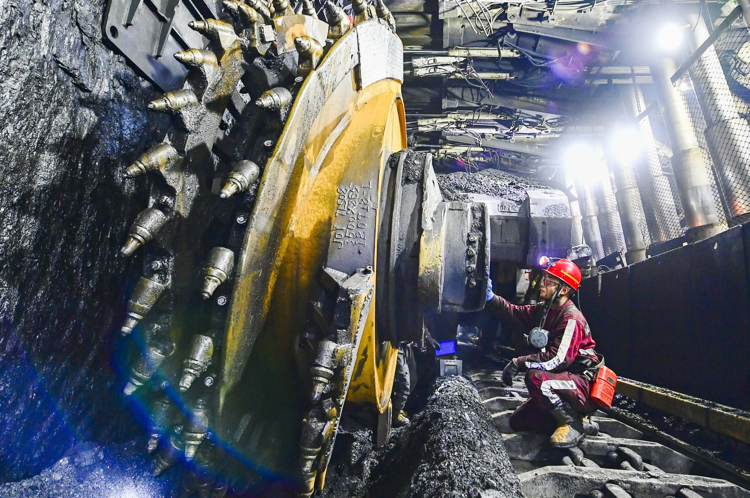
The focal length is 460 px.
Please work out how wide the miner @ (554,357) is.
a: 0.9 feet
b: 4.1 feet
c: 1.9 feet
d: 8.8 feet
c
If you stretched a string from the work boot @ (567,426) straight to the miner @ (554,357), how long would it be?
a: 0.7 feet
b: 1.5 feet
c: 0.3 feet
b
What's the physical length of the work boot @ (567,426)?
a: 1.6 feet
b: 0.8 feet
b
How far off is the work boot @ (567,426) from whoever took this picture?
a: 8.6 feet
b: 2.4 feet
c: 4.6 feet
a
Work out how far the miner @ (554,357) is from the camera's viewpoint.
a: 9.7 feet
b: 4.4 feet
a
